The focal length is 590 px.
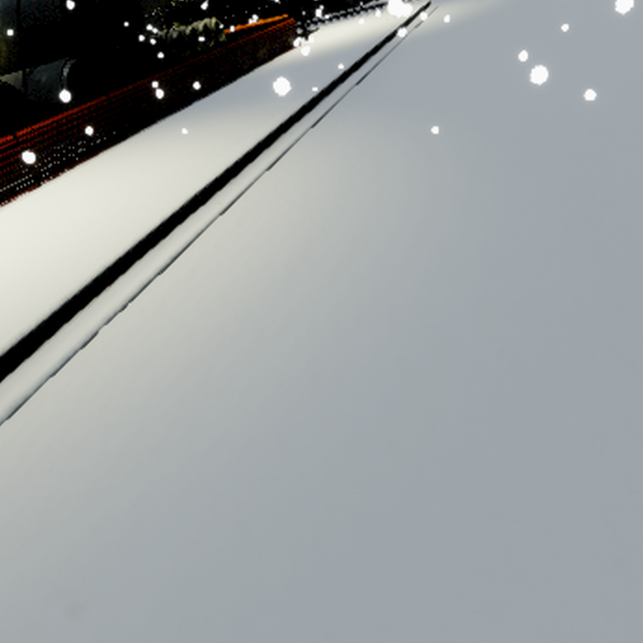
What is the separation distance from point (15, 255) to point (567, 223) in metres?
6.38

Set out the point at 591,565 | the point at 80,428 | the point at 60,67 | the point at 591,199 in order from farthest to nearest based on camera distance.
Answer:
the point at 60,67, the point at 591,199, the point at 80,428, the point at 591,565

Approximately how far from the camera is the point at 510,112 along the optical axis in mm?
8597

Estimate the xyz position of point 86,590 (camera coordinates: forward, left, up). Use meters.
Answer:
(2.89, 1.15, -1.32)

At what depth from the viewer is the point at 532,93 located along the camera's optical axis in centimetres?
920

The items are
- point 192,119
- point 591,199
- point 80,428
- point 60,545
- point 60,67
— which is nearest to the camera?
point 60,545

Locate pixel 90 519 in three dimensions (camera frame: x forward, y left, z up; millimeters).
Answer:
(3312, 1287, -1109)

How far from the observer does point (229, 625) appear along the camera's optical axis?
2.51 meters

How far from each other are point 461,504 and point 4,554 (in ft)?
8.14

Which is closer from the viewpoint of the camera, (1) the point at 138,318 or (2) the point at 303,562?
(2) the point at 303,562

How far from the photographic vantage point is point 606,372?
3.27 m

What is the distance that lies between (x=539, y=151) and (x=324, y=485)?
5274 millimetres

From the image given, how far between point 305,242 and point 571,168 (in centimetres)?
284

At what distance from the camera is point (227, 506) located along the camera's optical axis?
3137mm

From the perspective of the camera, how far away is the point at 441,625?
2263 millimetres

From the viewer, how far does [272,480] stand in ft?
10.5

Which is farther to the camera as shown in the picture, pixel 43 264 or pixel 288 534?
pixel 43 264

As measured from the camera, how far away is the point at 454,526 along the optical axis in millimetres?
2642

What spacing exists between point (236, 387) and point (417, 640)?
2241 mm

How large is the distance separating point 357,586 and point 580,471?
117 cm

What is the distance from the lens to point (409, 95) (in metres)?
11.4

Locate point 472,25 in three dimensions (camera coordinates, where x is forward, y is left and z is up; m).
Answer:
(18.32, -4.62, 8.97)

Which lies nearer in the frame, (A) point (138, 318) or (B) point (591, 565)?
(B) point (591, 565)
